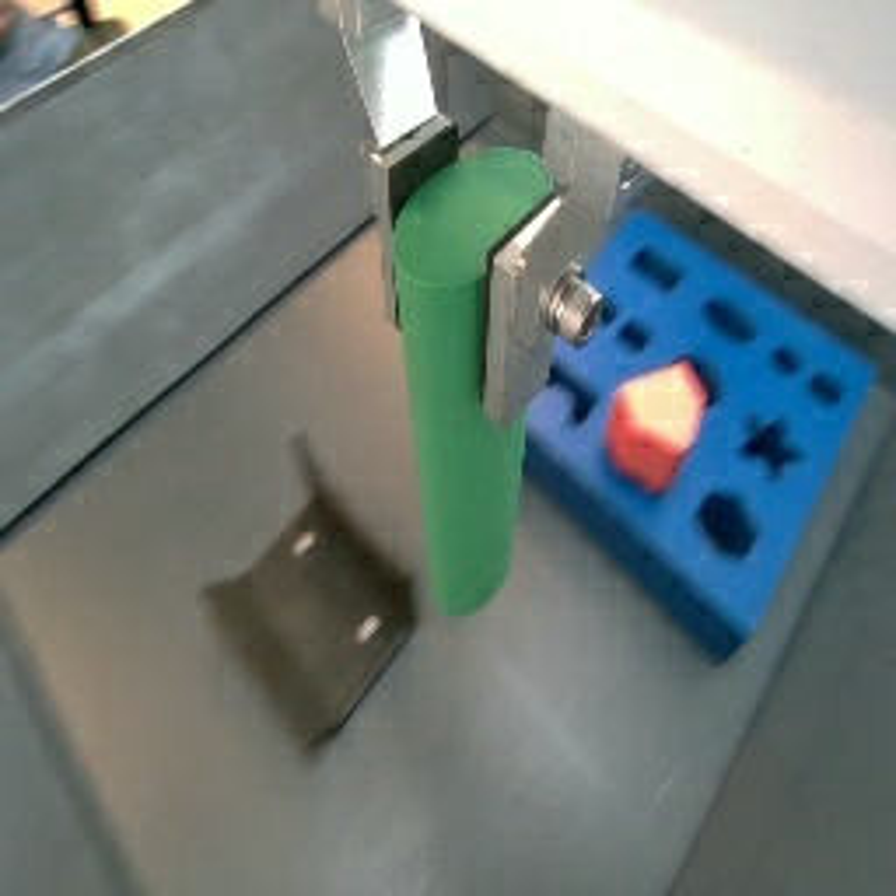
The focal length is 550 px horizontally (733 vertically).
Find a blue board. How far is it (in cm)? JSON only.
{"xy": [789, 414], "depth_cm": 42.7}
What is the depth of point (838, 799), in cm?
31.5
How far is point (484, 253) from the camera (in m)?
0.119
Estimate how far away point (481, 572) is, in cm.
20.1
